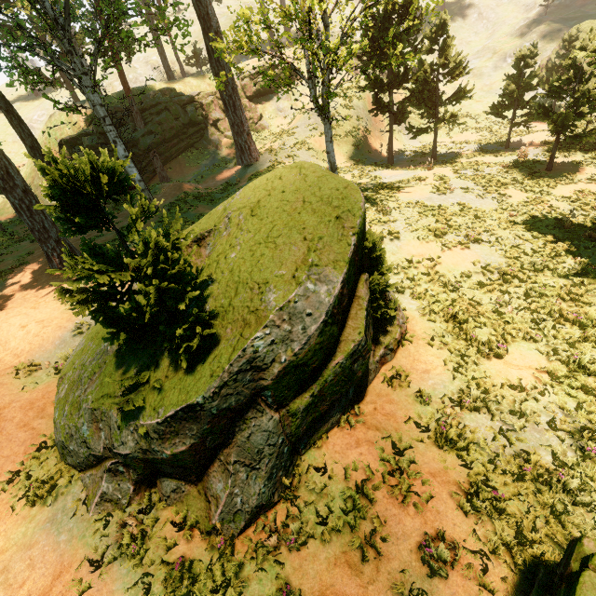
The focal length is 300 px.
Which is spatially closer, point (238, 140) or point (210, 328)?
point (210, 328)

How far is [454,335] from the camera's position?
29.1 ft

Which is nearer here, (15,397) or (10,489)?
(10,489)

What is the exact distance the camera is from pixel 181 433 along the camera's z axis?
536 cm

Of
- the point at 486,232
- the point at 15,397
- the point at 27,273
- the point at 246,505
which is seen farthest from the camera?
the point at 27,273

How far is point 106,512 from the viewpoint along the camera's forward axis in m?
6.43

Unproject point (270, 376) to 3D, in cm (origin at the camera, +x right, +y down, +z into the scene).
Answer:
(-49, 141, 533)

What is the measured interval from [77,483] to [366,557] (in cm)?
670

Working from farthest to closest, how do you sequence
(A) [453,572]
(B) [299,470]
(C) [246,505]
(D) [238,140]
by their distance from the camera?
(D) [238,140]
(B) [299,470]
(C) [246,505]
(A) [453,572]

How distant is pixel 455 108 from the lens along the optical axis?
3116cm

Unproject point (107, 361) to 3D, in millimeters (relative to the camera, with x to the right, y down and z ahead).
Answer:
(-4583, 1535, 7172)

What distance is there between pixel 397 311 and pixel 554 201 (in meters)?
12.6

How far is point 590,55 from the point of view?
9477 mm

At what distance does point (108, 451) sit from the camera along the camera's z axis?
6352 millimetres

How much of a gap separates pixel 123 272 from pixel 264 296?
254 cm

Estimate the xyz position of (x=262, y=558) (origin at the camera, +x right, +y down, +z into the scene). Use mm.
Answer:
(-691, 5015, 5742)

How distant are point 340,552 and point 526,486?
379 cm

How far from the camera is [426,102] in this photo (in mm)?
21297

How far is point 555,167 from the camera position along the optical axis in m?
18.0

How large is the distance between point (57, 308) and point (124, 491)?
9.94 m

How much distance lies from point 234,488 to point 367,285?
203 inches

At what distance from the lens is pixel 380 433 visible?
6898mm

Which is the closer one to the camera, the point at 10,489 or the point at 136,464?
the point at 136,464
